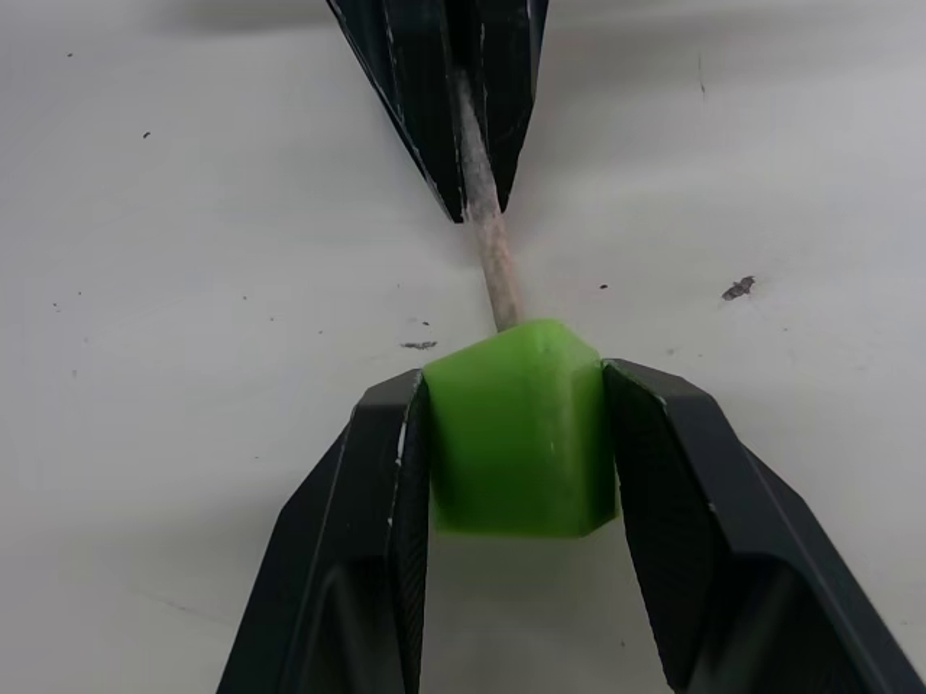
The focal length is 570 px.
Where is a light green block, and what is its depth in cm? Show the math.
Location: (518, 427)
Endpoints: (512, 329), (528, 536)
Apparent size = sqrt((528 - 512)^2 + (536 - 329)^2) = 208 px
Real size ≈ 3.0 cm
Depth = focal length * real size / apparent size = 570 * 3.0 / 208 = 8.2 cm
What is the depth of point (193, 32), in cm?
12.7
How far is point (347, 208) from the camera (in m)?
0.11
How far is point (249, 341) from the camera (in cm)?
10.6
